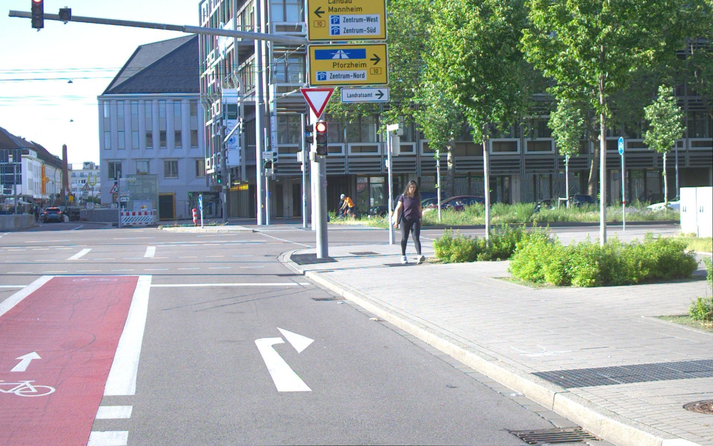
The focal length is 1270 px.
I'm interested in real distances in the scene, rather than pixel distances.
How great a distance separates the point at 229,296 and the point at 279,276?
5.15 meters

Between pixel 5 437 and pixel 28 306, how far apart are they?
1015 cm

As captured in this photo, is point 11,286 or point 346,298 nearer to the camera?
point 346,298

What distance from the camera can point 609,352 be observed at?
11575 millimetres

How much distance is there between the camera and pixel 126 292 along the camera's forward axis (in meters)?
20.7

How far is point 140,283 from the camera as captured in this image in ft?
75.4

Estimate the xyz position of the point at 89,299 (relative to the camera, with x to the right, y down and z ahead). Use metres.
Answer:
(-4.03, 1.23, 19.37)

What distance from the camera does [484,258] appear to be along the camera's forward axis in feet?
84.9

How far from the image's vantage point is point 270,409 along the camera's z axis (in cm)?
944

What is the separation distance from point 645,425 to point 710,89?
74.2 metres

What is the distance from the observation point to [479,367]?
1167 centimetres

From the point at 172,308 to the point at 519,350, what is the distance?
24.1 ft

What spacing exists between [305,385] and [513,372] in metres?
1.74

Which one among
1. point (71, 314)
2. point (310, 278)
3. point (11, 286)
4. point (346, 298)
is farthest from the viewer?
point (310, 278)

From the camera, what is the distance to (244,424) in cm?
882

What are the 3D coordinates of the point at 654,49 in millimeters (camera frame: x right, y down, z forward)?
(4524, -2518, 19142)

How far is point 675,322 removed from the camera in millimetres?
13918

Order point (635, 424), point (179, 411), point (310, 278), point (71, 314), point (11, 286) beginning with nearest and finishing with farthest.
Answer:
1. point (635, 424)
2. point (179, 411)
3. point (71, 314)
4. point (11, 286)
5. point (310, 278)

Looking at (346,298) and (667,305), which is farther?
(346,298)

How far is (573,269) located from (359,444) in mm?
11314

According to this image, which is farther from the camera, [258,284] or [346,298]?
[258,284]

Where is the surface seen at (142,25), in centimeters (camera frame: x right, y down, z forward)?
(-483, -437, 2907)

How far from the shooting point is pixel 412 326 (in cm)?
1500
